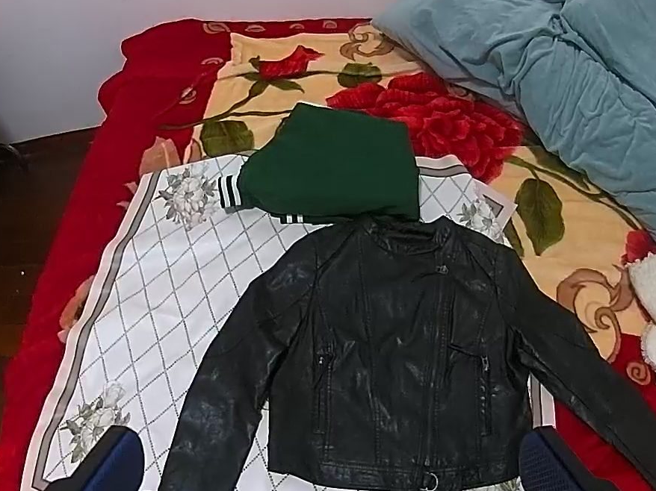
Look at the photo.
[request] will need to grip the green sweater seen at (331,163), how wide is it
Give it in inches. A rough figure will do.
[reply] Approx. 13 inches
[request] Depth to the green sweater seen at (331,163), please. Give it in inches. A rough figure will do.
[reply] Approx. 34 inches
